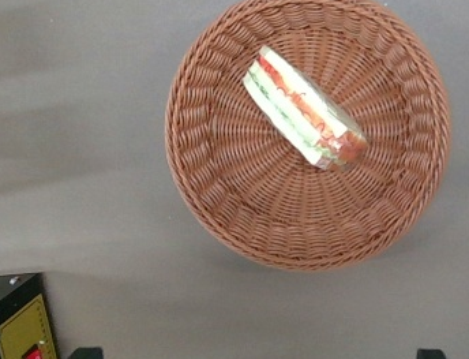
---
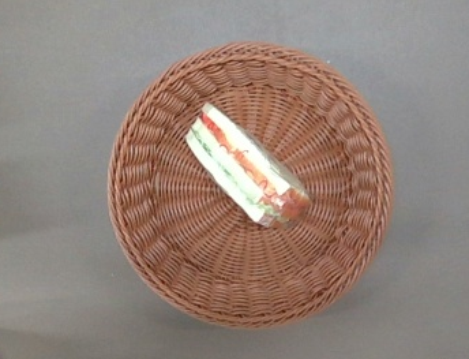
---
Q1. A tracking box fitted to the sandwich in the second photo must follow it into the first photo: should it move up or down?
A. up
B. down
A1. A

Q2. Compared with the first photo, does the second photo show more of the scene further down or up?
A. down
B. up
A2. B

